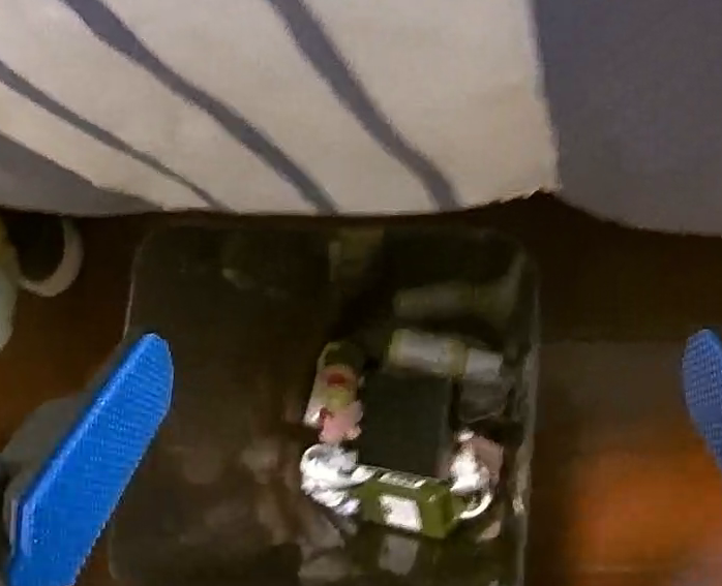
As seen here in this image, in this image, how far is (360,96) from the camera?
152 millimetres

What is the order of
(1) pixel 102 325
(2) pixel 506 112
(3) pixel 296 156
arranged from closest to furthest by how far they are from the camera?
(2) pixel 506 112
(3) pixel 296 156
(1) pixel 102 325

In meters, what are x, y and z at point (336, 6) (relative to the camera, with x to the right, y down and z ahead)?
(-0.005, -0.054, 0.113)

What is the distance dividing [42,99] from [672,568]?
48.5 centimetres

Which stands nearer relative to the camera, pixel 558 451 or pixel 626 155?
pixel 626 155

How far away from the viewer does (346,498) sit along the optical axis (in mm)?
474

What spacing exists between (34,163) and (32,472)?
216 mm

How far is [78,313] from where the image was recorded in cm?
60.0

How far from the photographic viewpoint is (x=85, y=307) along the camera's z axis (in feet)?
1.96

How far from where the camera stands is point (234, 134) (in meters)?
0.20

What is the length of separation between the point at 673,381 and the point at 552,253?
0.14 metres

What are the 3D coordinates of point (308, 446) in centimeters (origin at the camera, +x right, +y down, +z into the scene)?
(-4.2, 12.2, 49.4)

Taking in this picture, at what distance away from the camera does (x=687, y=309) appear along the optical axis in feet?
1.44

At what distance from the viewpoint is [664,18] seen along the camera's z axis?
9.7cm

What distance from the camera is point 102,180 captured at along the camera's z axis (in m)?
0.27

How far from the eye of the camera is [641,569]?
1.361 ft

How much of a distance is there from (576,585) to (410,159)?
14.95 inches

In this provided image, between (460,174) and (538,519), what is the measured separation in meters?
0.33

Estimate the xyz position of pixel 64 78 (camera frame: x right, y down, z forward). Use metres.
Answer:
(-0.088, -0.058, 0.164)

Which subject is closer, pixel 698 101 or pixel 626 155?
pixel 698 101

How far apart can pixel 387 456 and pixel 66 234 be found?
373 millimetres

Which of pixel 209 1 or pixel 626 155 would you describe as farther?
pixel 626 155

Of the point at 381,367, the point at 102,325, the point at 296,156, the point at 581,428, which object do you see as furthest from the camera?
the point at 102,325
